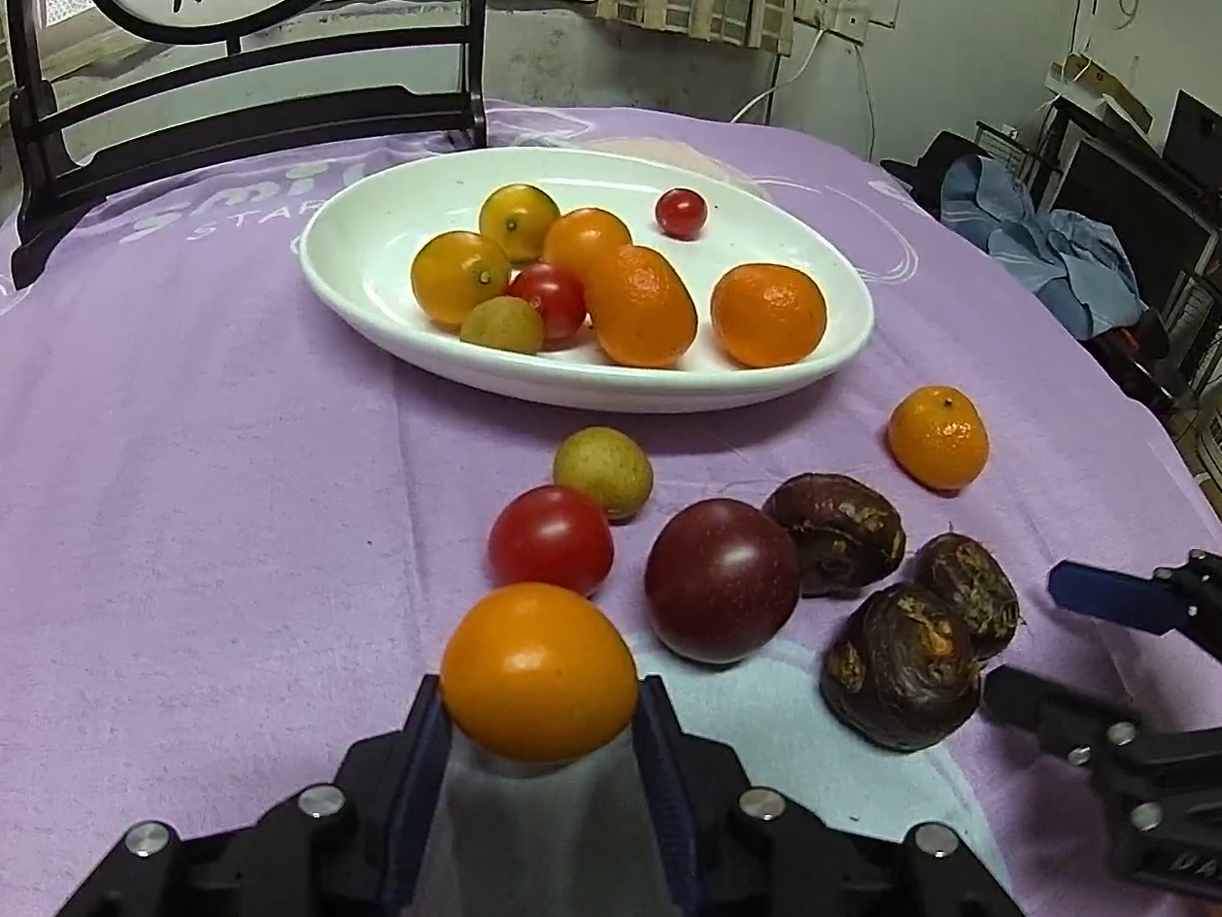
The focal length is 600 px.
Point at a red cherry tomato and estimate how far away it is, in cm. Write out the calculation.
Location: (552, 532)
Opposite edges: (490, 530), (612, 545)
Size in pixels = sqrt((612 - 490)^2 + (545 - 530)^2) = 123 px
Real size ≈ 2.9 cm
Depth = focal length * real size / size in pixels = 600 * 2.9 / 123 = 14.1 cm
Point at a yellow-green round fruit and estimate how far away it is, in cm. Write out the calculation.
Location: (600, 462)
Opposite edges: (564, 441), (648, 497)
Size in pixels = sqrt((648 - 564)^2 + (497 - 441)^2) = 101 px
Real size ≈ 2.8 cm
Depth = focal length * real size / size in pixels = 600 * 2.8 / 101 = 16.6 cm
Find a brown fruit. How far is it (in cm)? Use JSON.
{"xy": [903, 673], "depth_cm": 12.1}
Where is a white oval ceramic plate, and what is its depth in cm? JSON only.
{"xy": [363, 239], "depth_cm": 24.9}
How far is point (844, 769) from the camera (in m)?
0.128
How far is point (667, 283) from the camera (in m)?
0.181
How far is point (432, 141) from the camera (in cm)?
38.7
